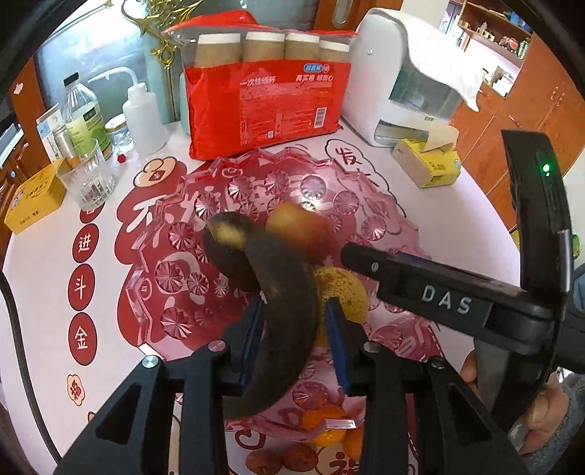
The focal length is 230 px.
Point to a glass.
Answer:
[87, 179]

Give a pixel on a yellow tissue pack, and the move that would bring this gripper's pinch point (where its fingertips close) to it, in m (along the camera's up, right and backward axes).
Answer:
(427, 164), offset (0.186, 0.248, -0.202)

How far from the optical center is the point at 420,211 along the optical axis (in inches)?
13.21

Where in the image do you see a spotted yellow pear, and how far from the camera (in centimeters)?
(347,292), 17.1 centimeters

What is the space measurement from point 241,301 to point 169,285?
76 millimetres

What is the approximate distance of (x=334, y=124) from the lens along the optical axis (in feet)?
1.27

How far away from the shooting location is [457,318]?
6.4cm

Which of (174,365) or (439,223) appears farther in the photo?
(439,223)

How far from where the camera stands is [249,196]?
248 millimetres

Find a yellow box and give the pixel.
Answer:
[37,197]

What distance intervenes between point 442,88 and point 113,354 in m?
0.68

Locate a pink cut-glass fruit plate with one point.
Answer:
[153,292]

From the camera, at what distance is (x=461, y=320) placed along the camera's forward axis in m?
0.06

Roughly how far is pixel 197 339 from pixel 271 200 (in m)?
0.17

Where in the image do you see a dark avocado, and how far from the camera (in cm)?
(227, 263), 18.5 cm

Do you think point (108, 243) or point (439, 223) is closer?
point (108, 243)

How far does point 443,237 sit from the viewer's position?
317 mm

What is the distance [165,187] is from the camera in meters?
0.28

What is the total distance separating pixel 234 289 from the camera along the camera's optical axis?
22.5cm

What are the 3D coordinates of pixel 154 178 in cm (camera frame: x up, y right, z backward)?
(10.6, -20.9, -28.8)

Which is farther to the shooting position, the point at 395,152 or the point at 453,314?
the point at 395,152

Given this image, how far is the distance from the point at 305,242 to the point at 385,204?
0.352 ft

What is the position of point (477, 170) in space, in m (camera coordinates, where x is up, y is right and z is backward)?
(0.611, 1.471, -1.238)
